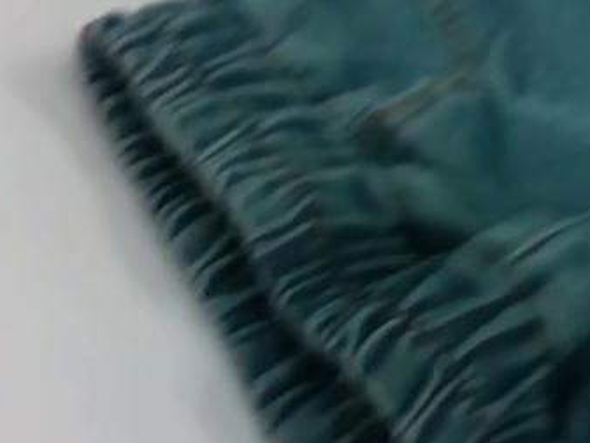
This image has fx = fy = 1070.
sensor-to-point (503, 324) distance ... 23.7 centimetres
camera range to point (58, 373) ... 23.8 centimetres
viewer distance to point (236, 20) ... 29.4 centimetres
